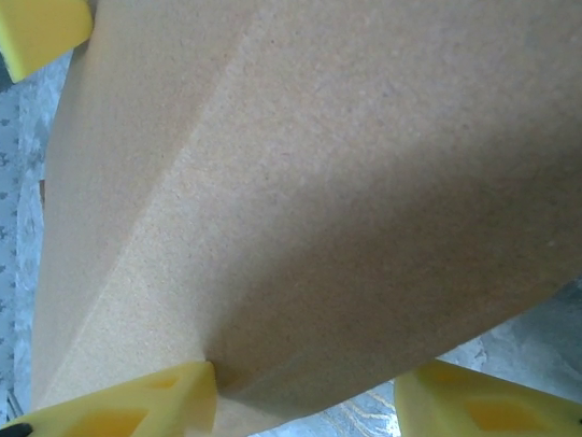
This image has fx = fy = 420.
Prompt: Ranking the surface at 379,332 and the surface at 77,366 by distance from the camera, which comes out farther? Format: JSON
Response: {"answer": "surface at 77,366"}

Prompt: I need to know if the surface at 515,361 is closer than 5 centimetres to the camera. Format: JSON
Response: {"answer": false}

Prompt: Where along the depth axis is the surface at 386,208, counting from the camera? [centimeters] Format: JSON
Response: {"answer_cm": 6.7}

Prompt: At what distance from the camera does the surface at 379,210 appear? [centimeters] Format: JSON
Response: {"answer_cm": 6.8}

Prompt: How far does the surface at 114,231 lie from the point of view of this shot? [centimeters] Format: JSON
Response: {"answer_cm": 13.3}

